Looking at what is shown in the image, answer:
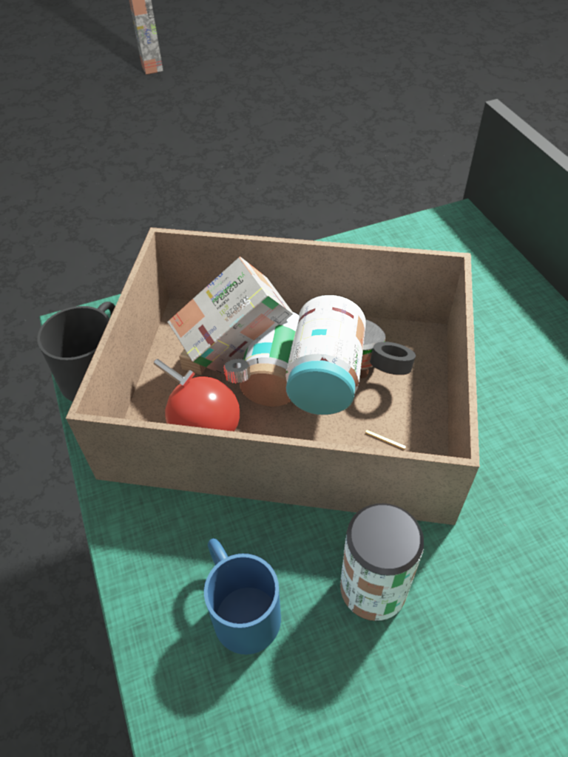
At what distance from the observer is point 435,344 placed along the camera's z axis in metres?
0.840

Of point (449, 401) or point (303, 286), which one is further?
point (303, 286)

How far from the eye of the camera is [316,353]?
0.648 m

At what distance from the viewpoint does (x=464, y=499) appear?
639 mm

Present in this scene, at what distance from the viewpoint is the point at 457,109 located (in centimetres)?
252.0

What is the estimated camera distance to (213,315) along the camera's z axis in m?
0.726

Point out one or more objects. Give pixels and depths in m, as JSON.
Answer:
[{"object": "can", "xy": [380, 560], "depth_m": 0.533}]

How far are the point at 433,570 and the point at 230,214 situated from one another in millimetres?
1687

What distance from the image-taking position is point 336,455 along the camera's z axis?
2.008 feet

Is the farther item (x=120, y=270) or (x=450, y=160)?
(x=450, y=160)

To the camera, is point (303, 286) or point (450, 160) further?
point (450, 160)

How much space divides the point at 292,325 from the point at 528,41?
2.768m

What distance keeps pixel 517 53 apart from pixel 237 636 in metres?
2.969

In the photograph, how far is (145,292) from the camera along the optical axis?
803 millimetres

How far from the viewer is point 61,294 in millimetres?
1910

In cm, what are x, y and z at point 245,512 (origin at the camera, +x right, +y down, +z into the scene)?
(-4.2, 14.6, 69.8)

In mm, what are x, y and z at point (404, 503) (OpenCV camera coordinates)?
(125, 130, 664)

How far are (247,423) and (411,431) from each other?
195 mm
